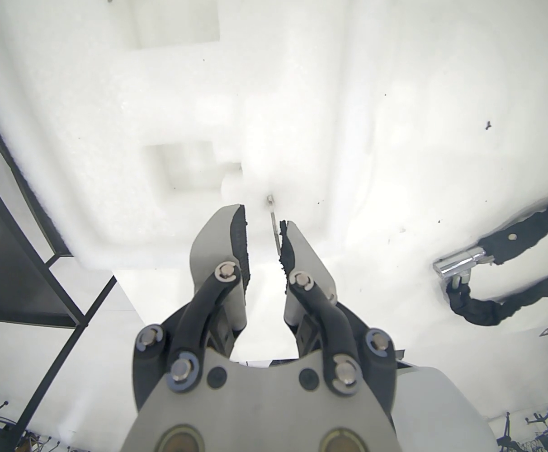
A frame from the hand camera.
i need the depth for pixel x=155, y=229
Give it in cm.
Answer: 18.5
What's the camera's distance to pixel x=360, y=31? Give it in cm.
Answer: 12.5
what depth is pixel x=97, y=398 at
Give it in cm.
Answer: 179.6
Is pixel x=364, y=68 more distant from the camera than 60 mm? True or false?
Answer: true
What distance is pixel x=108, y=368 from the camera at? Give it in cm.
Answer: 150.5
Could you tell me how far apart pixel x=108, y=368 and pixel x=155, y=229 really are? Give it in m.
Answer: 2.061
